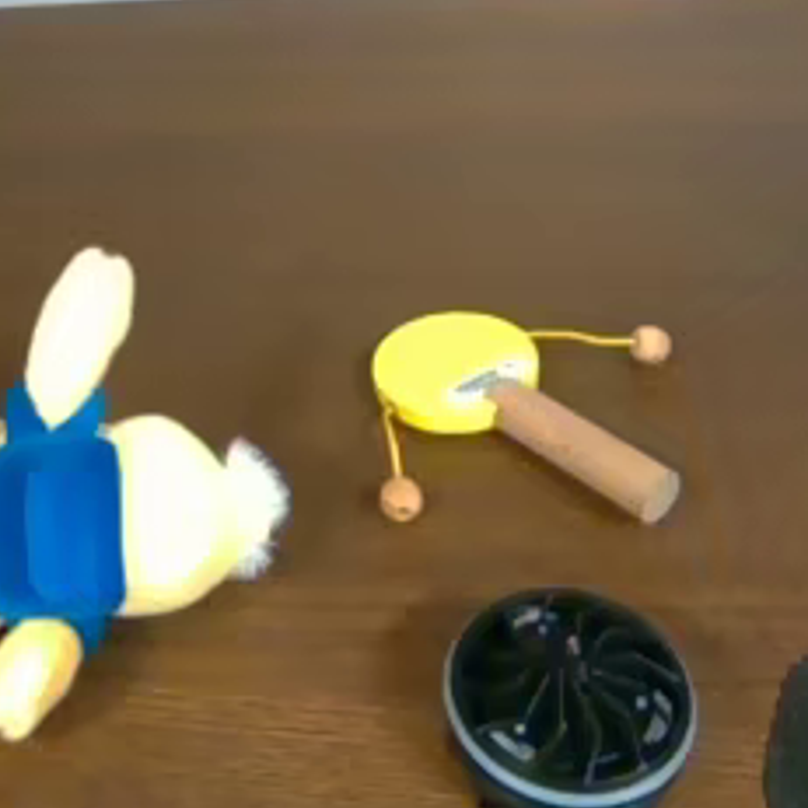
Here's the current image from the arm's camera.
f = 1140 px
* **the yellow disc at pixel (435, 365) → the yellow plush duck at pixel (47, 522) length:** 135 mm
* **the yellow disc at pixel (435, 365) width (real):** 49 mm
